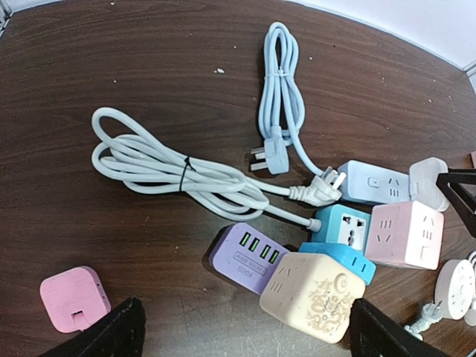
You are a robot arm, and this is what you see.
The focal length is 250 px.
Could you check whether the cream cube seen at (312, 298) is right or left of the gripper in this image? Right
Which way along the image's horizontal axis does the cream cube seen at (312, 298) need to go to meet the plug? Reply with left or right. Right
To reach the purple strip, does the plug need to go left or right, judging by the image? Left
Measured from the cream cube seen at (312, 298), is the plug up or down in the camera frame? Up
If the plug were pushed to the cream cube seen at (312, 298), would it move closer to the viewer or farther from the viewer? Closer
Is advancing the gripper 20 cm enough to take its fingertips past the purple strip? Yes
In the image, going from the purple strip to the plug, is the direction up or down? Up
